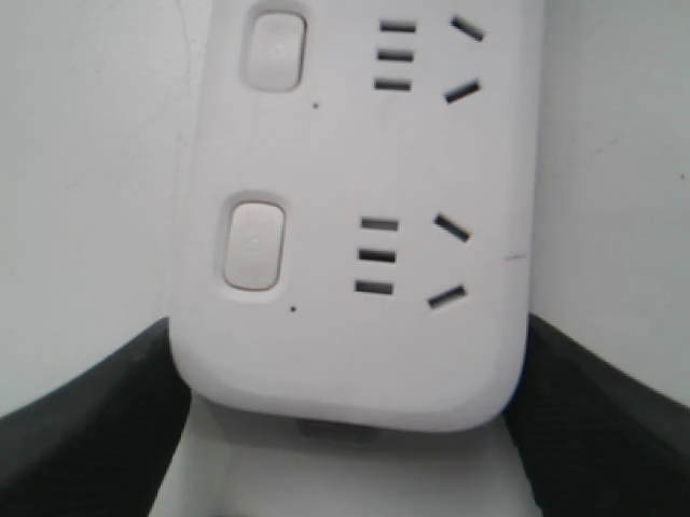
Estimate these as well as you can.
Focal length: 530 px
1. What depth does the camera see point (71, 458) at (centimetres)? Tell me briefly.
Maybe 6.4 cm.
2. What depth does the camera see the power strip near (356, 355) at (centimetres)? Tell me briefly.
Maybe 9.4 cm.
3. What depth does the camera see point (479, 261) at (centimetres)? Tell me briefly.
Maybe 9.6 cm.
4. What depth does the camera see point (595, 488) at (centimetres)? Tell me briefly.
Maybe 6.6 cm.
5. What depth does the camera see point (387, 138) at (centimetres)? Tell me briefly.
Maybe 10.1 cm.
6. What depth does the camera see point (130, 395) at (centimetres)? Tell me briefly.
Maybe 8.2 cm.
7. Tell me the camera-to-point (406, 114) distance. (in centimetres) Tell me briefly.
The camera is 10.1 cm from point (406, 114).
